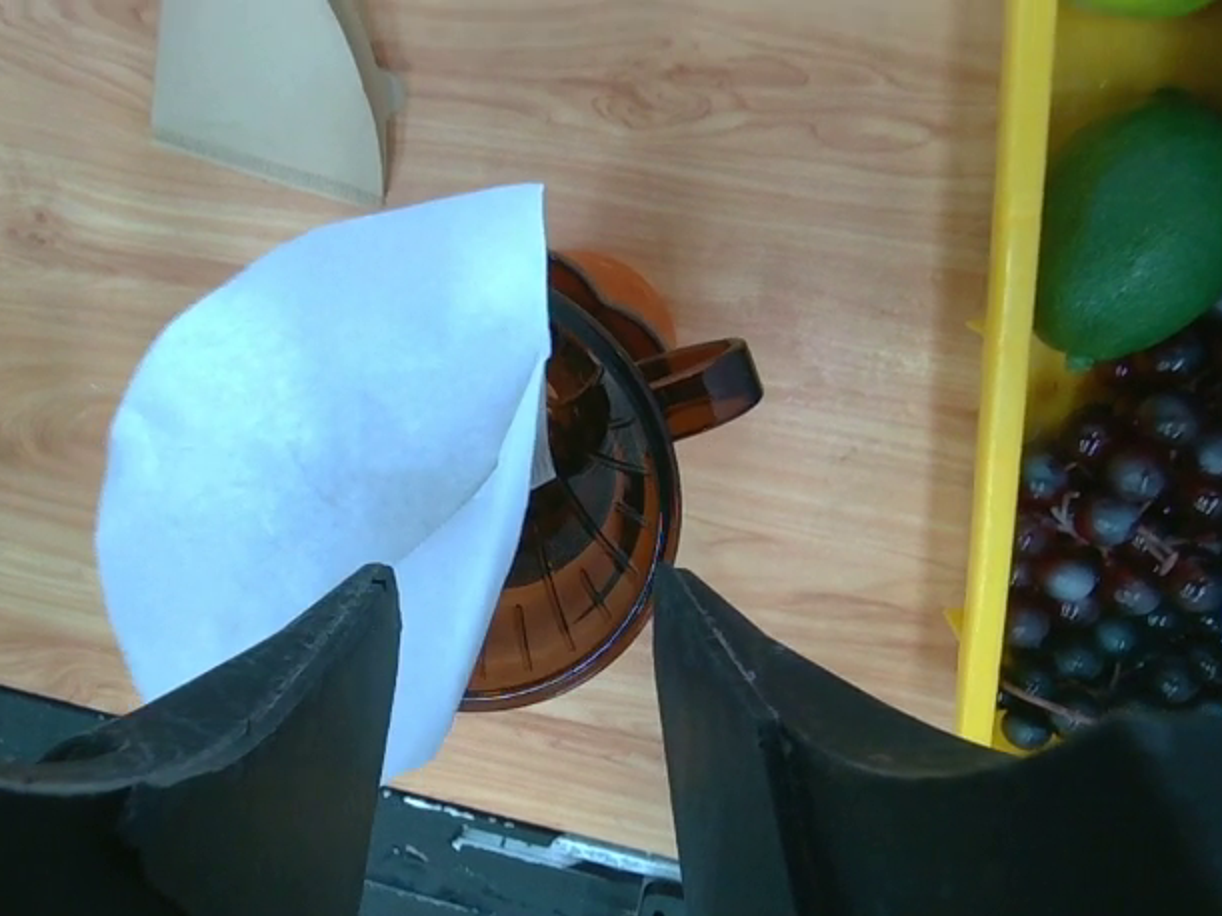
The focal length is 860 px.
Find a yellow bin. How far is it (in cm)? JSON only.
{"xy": [1089, 61], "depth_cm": 30.2}
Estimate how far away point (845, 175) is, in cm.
33.7
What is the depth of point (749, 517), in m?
0.39
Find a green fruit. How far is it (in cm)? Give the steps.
Pixel: (1153, 171)
Opposite edges: (1141, 349), (1159, 94)
Span in pixels = √((1159 − 1141)² + (349 − 94)²) = 256 px
Real span ≈ 8.1 cm
Depth = focal length × real span / span in pixels = 860 × 8.1 / 256 = 27.2 cm
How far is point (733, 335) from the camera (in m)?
0.36
